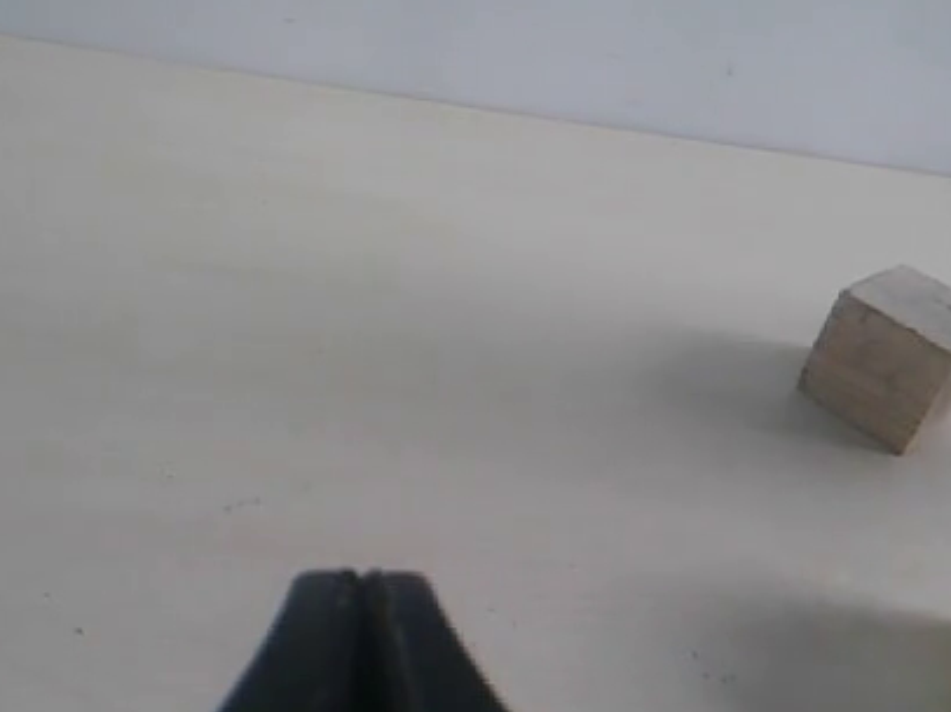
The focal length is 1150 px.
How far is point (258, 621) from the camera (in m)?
0.341
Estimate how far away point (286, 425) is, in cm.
41.6
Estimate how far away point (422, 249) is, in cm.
53.2
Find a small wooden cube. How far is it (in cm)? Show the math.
Pixel: (902, 350)
Edges: (856, 424), (944, 286)
Size in the image = √((944 − 856)² + (424 − 286)²) = 164 px
Real size ≈ 6.6 cm
Depth = focal length × real size / size in the image = 1150 × 6.6 / 164 = 46.3 cm
